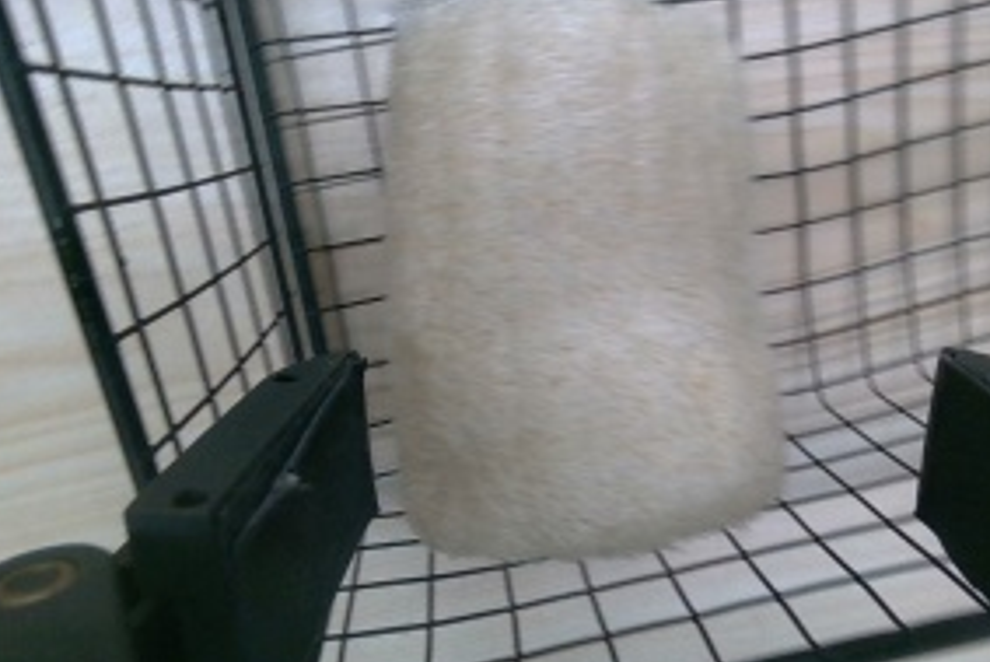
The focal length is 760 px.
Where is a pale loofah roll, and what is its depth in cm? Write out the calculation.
Pixel: (585, 415)
Edges: (394, 286), (746, 248)
Size in pixels = sqrt((746 - 394)^2 + (286 - 248)^2) = 354 px
Actual size ≈ 5.1 cm
Depth = focal length * actual size / size in pixels = 760 * 5.1 / 354 = 10.9 cm
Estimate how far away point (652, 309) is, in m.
0.103
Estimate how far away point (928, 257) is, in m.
0.180
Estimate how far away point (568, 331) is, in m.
0.102
